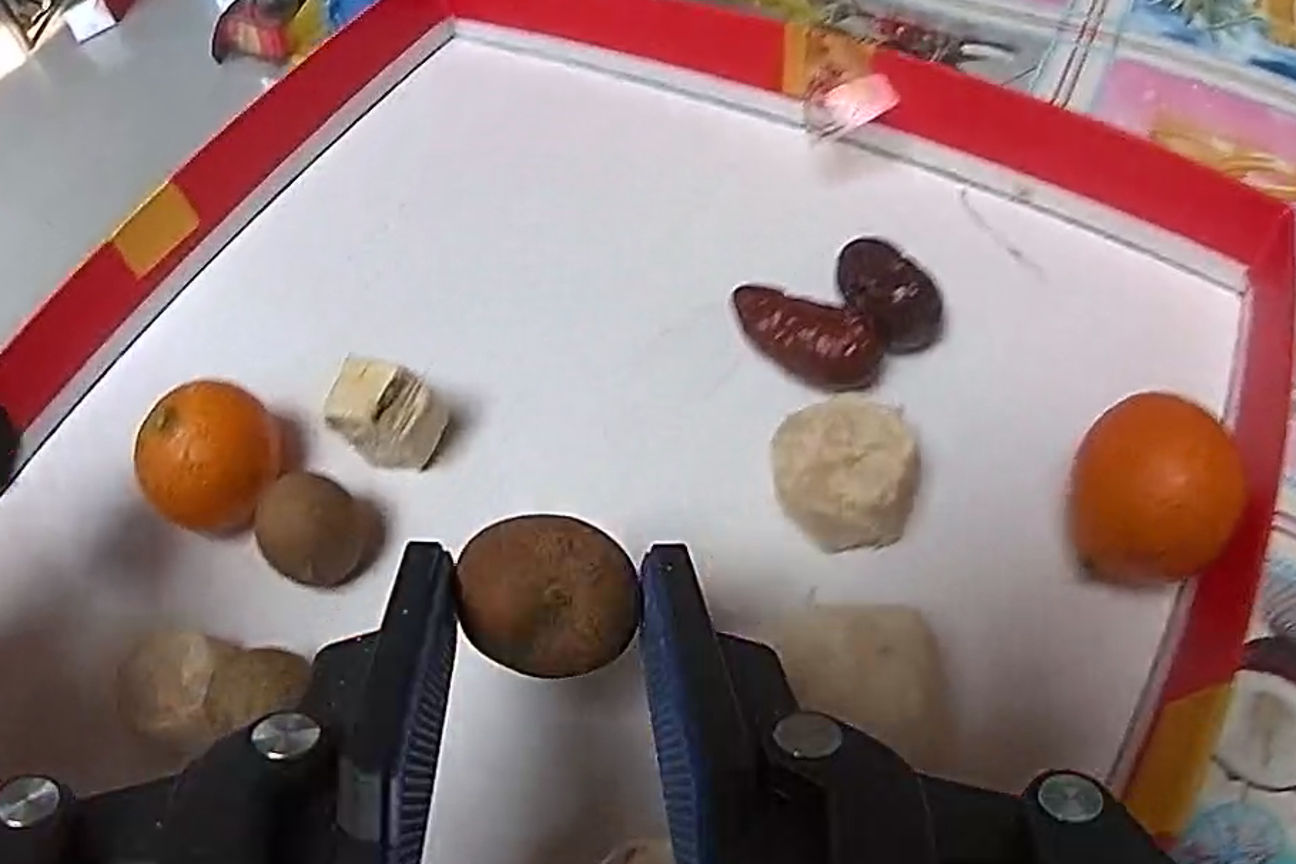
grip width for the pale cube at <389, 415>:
2.5 centimetres
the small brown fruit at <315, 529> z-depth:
15.7 centimetres
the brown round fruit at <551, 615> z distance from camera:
11.5 centimetres
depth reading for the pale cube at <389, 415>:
16.3 centimetres
